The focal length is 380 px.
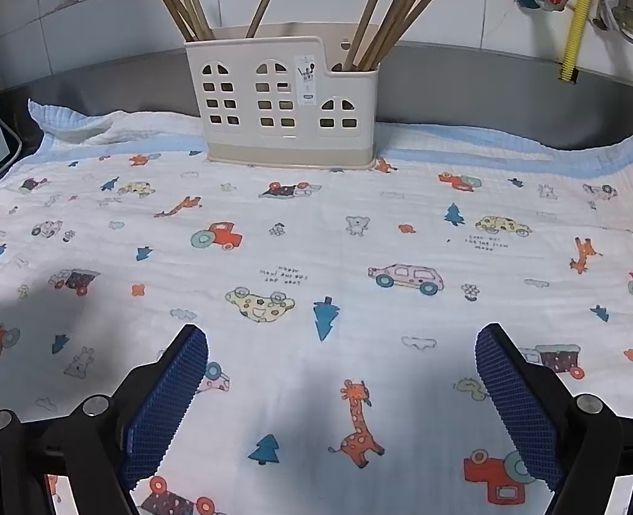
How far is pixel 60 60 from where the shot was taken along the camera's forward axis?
440mm

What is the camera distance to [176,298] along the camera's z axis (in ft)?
0.876

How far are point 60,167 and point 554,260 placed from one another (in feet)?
1.982

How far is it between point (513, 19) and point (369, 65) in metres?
0.225

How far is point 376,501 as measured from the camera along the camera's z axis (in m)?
0.162

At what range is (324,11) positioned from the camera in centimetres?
37.7

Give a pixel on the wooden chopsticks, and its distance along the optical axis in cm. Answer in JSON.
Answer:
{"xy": [394, 13], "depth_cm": 24.8}

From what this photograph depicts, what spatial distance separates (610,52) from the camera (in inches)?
13.01

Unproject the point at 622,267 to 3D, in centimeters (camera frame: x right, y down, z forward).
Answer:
(27.2, 1.6, 25.5)

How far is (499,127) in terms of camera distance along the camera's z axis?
424 mm

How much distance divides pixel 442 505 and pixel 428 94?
423mm

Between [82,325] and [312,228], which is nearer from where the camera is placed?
[82,325]

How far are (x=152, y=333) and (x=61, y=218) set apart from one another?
21.8 cm

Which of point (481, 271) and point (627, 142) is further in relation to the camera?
point (627, 142)

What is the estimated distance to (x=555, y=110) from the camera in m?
0.390

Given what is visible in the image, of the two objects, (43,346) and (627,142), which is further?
(627,142)

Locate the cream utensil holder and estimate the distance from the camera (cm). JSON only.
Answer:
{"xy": [287, 98], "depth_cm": 33.5}

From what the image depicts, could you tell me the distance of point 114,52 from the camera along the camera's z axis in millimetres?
431

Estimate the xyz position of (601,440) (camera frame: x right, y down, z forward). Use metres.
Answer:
(0.057, 0.039, 0.054)
